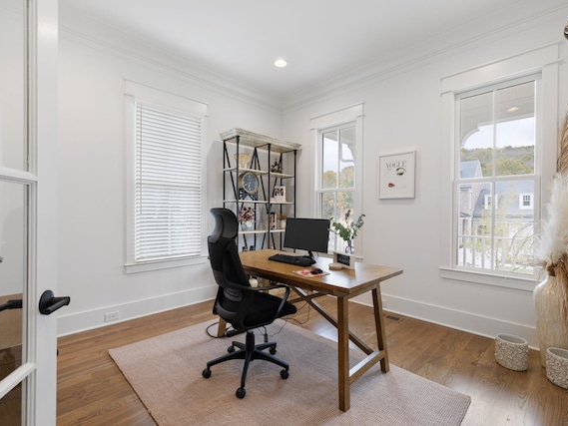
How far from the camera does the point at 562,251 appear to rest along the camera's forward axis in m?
2.10

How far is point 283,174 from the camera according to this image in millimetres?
4422

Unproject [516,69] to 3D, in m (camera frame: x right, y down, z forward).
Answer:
(2.16, -1.33, 2.56)

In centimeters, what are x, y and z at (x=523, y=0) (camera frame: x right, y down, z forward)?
(213, -189, 245)

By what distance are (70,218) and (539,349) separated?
14.3 feet

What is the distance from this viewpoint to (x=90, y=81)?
284cm

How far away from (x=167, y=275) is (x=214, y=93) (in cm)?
250

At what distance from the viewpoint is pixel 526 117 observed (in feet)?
8.50

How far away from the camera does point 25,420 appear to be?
784mm

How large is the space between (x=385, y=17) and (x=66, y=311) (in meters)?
4.23

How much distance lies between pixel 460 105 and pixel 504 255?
5.33 feet

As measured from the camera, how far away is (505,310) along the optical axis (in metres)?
2.60

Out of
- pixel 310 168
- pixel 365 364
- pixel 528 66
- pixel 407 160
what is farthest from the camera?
pixel 310 168

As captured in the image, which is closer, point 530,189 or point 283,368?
point 283,368

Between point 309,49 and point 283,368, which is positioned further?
point 309,49

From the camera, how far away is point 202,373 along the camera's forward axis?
6.72 feet

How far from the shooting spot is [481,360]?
226 cm

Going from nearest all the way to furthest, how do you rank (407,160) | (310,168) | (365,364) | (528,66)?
(365,364) < (528,66) < (407,160) < (310,168)

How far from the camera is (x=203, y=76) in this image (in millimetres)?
3692

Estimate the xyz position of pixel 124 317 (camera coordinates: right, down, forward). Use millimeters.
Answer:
(-1745, 1146, 3060)

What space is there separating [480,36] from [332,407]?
355 centimetres

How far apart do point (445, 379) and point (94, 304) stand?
326 cm

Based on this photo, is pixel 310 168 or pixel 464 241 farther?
pixel 310 168
